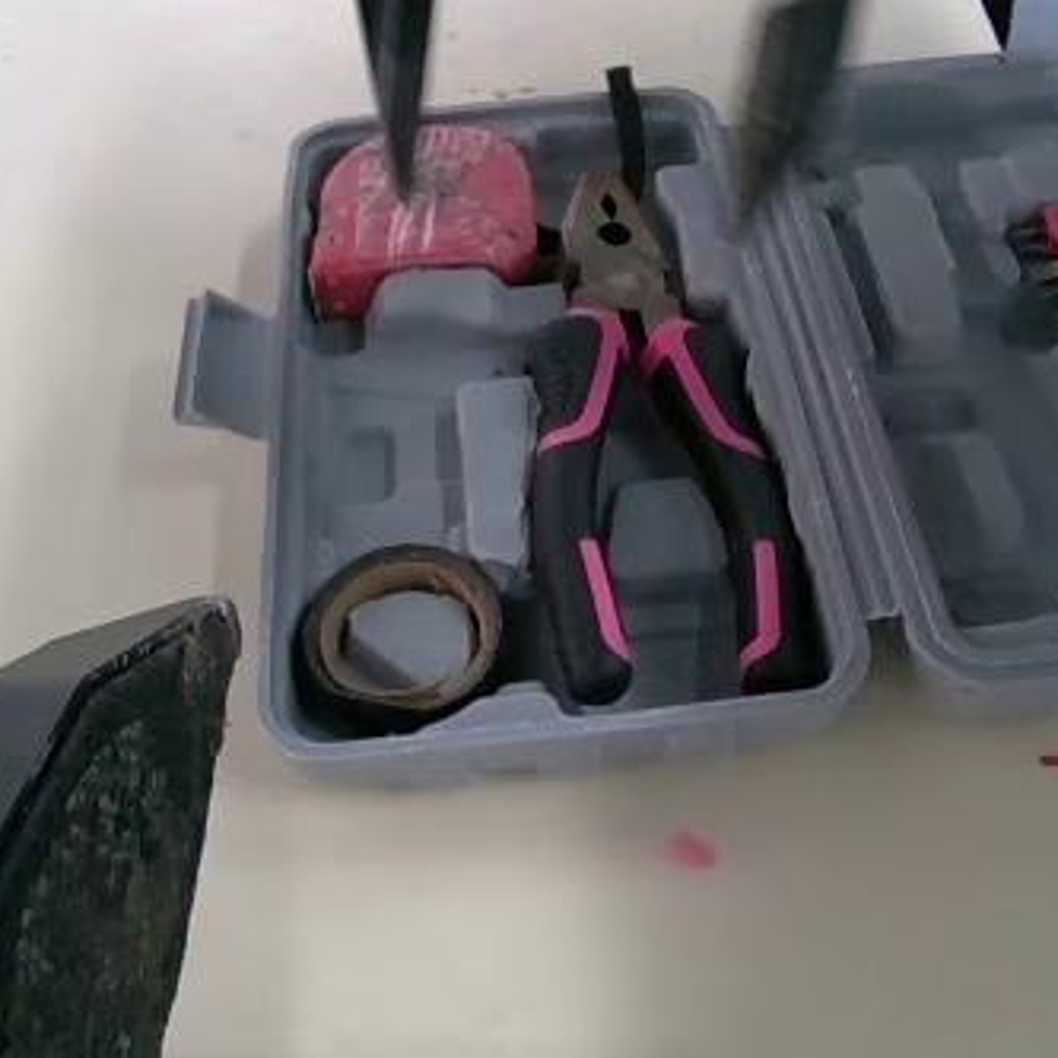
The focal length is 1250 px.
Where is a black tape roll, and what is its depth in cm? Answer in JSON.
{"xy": [335, 694], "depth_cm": 23.7}
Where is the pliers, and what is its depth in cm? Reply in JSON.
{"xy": [624, 297], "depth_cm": 30.3}
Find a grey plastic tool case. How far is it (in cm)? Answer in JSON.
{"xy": [957, 440], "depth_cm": 28.2}
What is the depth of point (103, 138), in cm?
39.2
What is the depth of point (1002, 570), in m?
0.260
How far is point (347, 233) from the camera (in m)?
0.314
